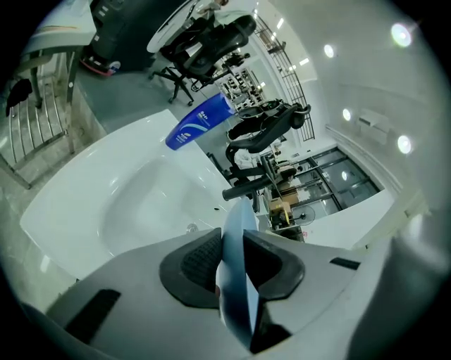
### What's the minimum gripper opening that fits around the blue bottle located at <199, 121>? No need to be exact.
5 cm

